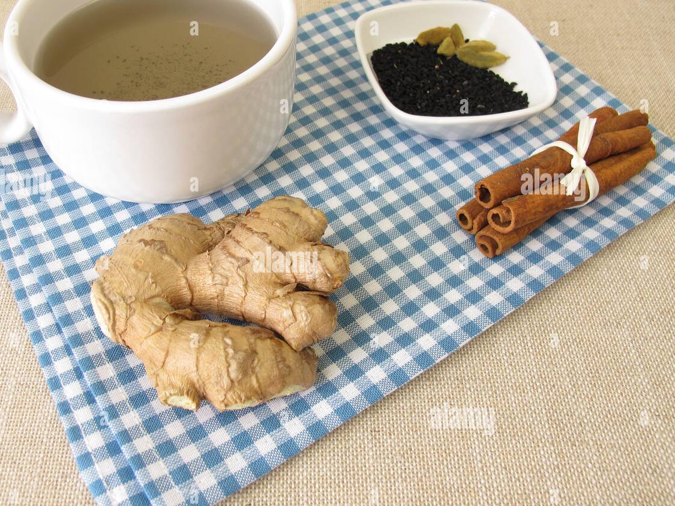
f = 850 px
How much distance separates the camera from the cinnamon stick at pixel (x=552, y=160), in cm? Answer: Roughly 33.9 centimeters.
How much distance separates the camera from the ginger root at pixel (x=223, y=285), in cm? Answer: Roughly 29.4 centimeters.
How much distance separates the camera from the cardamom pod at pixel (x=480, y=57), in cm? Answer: Roughly 37.8 centimeters.
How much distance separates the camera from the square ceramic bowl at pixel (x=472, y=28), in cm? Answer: Roughly 39.4 centimeters.
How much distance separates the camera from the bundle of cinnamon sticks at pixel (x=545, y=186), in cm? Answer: Roughly 33.3 centimeters.
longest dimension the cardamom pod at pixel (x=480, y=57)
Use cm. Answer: Roughly 2.3 centimeters.
